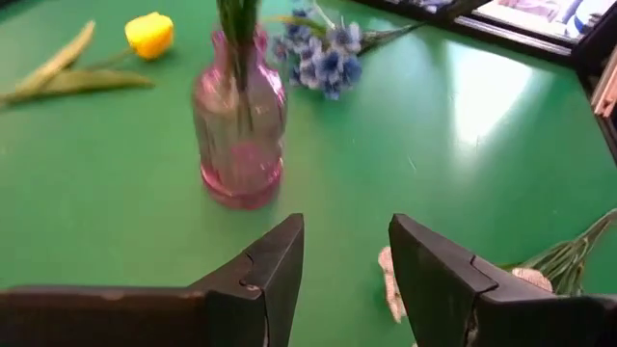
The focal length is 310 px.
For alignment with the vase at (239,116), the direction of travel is left.
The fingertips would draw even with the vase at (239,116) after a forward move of ten centimetres.
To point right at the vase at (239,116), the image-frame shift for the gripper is up.
